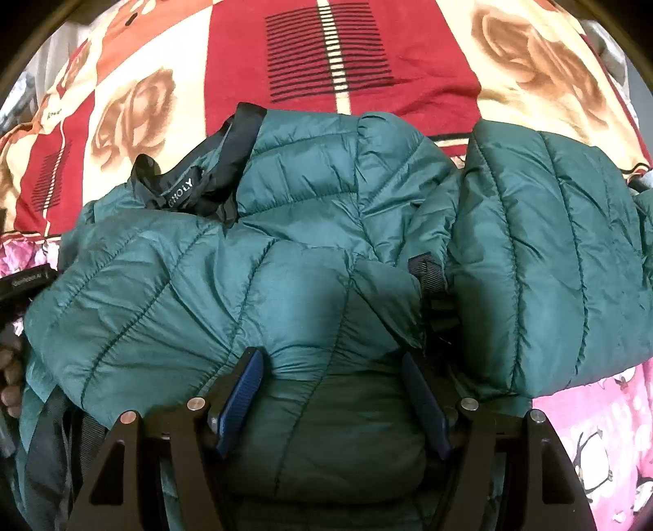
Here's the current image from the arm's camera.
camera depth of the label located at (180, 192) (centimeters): 19.1
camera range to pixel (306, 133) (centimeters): 16.9
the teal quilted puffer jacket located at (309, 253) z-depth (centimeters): 14.3
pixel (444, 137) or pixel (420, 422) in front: pixel (420, 422)
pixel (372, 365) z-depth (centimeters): 10.7
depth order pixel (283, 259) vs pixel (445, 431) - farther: pixel (283, 259)
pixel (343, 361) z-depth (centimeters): 10.9
